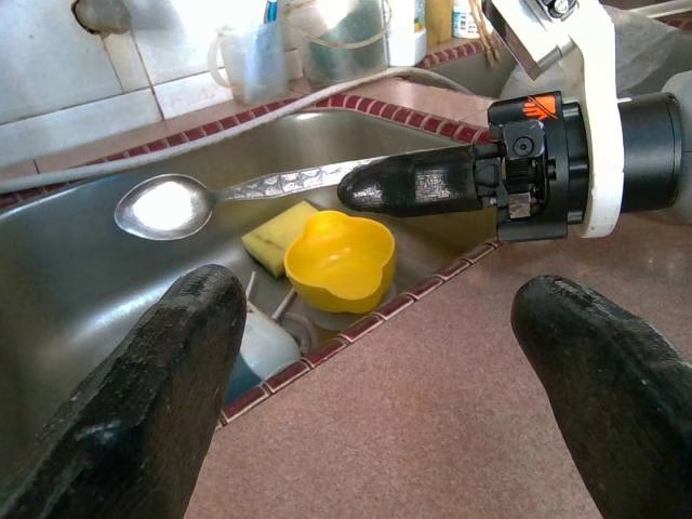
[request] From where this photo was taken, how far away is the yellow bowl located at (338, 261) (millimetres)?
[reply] Close to 442 millimetres.
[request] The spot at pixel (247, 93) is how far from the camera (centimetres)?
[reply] 48.1 centimetres.
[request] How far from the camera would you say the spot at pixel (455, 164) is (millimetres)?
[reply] Roughly 181 millimetres.
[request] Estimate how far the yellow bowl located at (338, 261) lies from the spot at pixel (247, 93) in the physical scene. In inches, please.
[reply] ~8.5 inches
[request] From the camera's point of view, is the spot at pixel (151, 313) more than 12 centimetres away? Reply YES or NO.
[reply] NO
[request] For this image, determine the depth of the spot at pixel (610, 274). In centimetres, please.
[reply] The depth is 20.3 centimetres.
